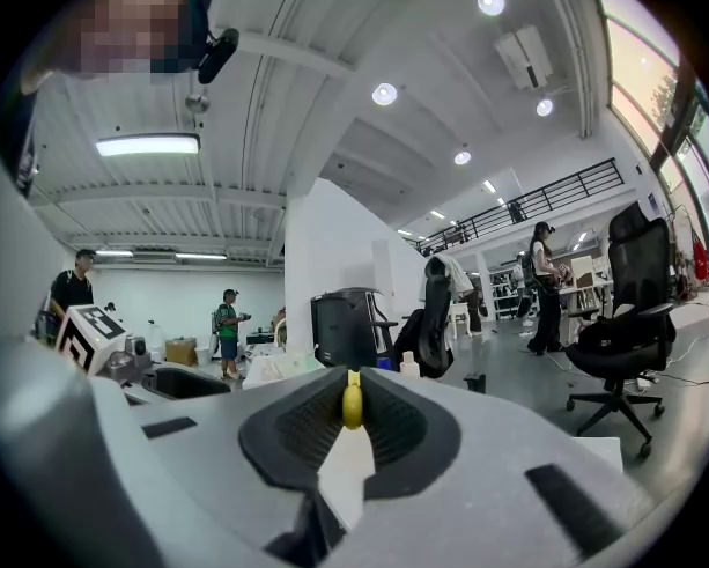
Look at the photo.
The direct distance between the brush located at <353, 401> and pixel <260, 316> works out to 509 cm.
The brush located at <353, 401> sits 7 cm from the camera.
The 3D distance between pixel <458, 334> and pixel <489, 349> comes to 156 cm.
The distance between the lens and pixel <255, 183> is 203 cm.
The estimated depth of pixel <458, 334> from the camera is 386 cm.
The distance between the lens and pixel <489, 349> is 235 cm.
